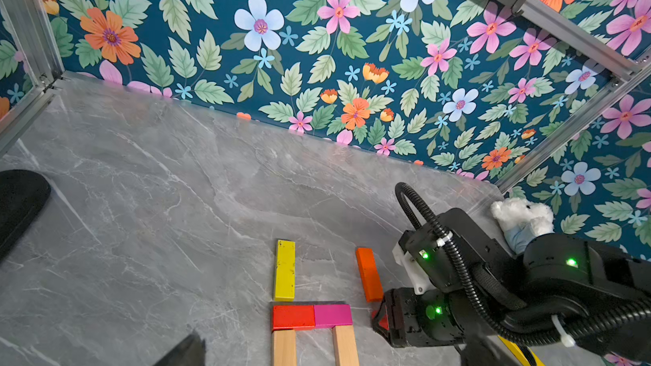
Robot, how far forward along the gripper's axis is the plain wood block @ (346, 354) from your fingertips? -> The plain wood block @ (346, 354) is 0.178 m ahead.
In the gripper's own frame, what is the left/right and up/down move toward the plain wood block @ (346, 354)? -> To center the plain wood block @ (346, 354) on the tool axis, the gripper moves 0.009 m right and 0.268 m down.
